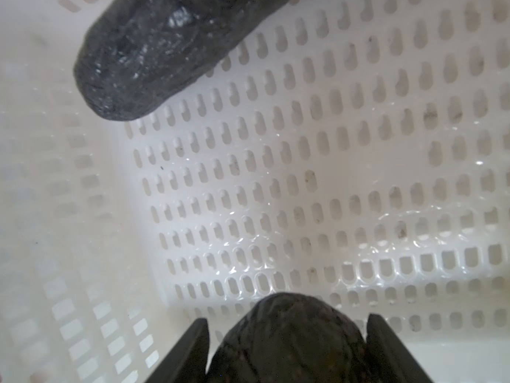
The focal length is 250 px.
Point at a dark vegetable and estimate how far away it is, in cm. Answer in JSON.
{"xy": [288, 363], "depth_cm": 6.9}
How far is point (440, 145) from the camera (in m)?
0.11
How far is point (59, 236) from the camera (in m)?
0.12
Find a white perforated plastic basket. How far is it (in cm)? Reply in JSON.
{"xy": [372, 166], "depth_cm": 11.8}
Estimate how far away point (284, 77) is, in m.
0.12
